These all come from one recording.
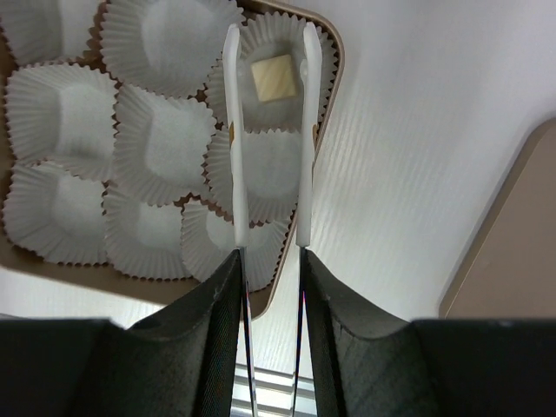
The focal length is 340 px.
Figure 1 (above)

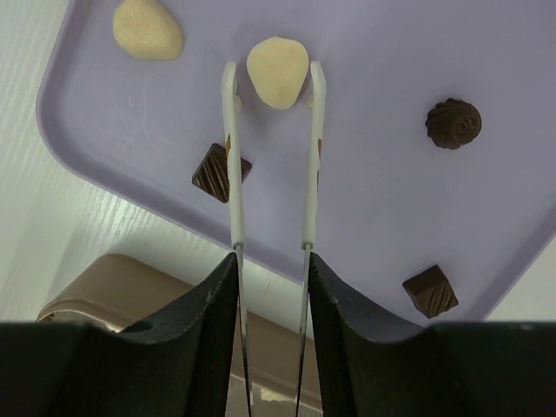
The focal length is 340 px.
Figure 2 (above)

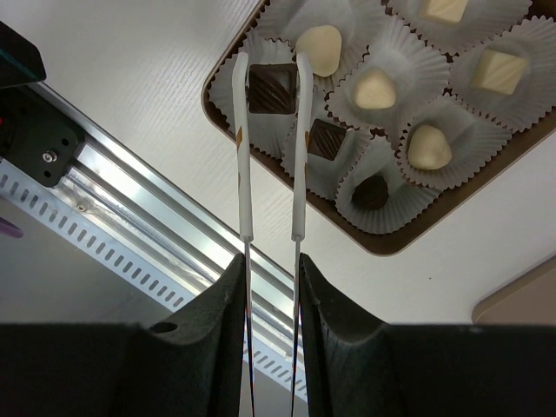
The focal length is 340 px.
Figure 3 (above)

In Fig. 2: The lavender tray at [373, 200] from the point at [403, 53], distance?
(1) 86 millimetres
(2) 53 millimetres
1

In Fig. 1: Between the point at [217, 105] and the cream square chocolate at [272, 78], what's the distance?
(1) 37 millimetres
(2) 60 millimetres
1

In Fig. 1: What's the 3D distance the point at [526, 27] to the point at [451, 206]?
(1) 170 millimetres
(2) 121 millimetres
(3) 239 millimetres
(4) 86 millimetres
2

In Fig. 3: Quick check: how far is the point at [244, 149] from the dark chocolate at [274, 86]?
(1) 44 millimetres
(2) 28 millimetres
1

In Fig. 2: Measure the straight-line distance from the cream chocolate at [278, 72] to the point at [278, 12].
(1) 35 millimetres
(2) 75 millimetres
1

